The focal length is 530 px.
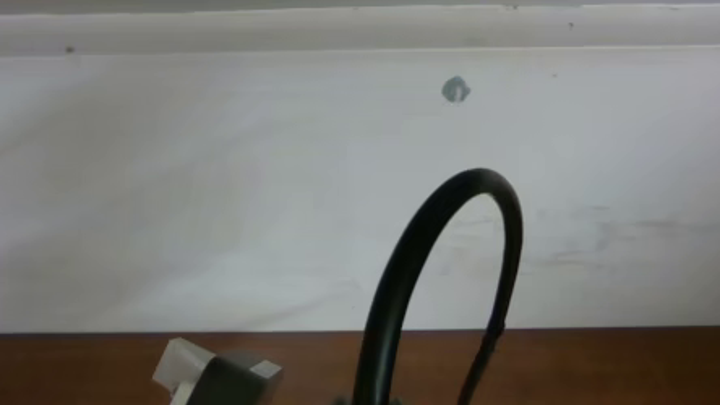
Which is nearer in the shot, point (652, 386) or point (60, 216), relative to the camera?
point (60, 216)

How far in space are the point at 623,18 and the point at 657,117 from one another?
0.077 m

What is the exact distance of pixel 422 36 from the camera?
32.1 cm

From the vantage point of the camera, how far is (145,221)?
0.442 m

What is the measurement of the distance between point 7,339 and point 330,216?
433 millimetres

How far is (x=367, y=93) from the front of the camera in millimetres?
341

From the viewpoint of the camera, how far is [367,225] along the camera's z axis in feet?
1.467

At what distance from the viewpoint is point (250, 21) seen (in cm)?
32.1

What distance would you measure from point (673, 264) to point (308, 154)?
36.7 cm

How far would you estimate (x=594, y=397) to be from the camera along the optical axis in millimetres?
537

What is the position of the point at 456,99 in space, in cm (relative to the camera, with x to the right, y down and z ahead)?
(6.3, -6.7, 34.6)

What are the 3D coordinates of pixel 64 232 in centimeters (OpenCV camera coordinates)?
(-25.4, 2.6, 45.5)

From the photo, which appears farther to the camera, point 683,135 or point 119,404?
point 119,404

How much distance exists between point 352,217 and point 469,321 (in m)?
0.224

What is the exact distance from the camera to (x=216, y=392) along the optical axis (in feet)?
0.635

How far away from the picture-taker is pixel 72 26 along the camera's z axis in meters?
0.321

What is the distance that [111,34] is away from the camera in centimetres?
32.2

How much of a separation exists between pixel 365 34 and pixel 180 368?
216mm

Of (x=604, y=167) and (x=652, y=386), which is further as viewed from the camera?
(x=652, y=386)

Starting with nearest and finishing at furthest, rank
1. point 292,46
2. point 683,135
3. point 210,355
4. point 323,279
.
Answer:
point 210,355, point 292,46, point 683,135, point 323,279

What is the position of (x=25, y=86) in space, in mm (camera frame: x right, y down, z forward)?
(-212, -73, 339)

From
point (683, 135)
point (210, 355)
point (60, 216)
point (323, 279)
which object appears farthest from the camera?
point (323, 279)

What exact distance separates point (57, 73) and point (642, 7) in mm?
362
